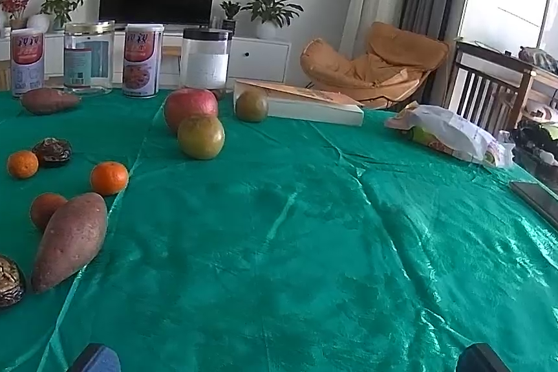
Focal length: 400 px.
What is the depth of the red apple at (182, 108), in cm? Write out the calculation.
Real size ≈ 6.5 cm
Endpoints: (164, 117), (214, 95)
Size in pixels = √((214 − 164)² + (117 − 95)²) = 55 px
Distance from the camera = focal length × real size / size in pixels = 400 × 6.5 / 55 = 47.3 cm
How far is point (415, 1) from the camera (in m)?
2.389
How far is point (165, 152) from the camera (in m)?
0.424
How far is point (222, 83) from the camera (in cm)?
63.7
